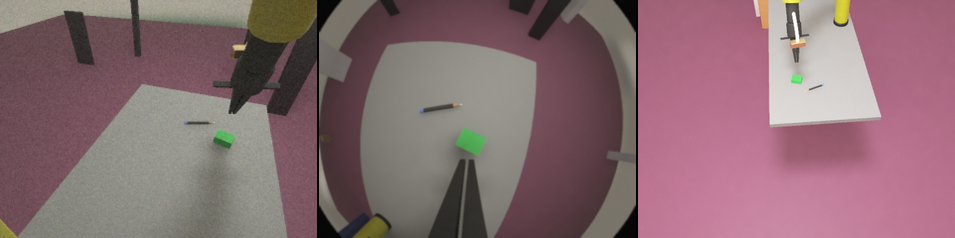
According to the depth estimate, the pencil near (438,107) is 0.236 meters from the camera.
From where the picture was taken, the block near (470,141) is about 0.222 meters away.
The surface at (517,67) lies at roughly 0.263 meters from the camera.
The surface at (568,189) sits 1.010 meters from the camera.
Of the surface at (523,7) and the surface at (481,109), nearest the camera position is the surface at (481,109).
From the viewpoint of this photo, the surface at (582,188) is 1.024 meters away.
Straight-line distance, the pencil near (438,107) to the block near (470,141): 0.101 meters.
